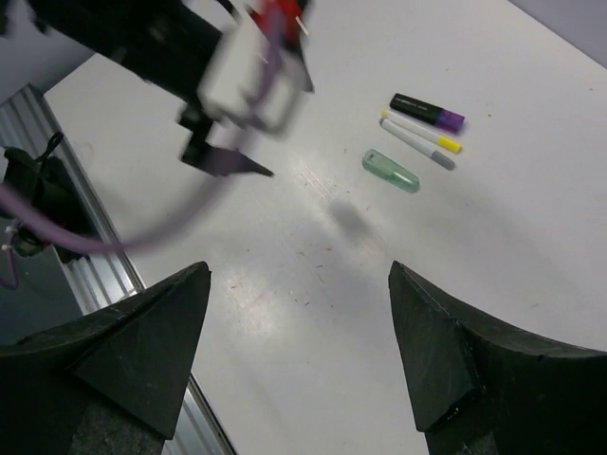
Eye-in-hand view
**Is the translucent green pen at x=376, y=163 at a distance of less than 83 centimetres from the tips of the gripper fingers? Format: JSON**
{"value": true}

**left or right for the grey-white pen at x=389, y=125
Format: JSON**
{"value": "right"}

**Is the gripper going to be short of the grey-white pen at x=389, y=125 even after moving 30 centimetres in the direction it points? Format: JSON**
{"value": true}

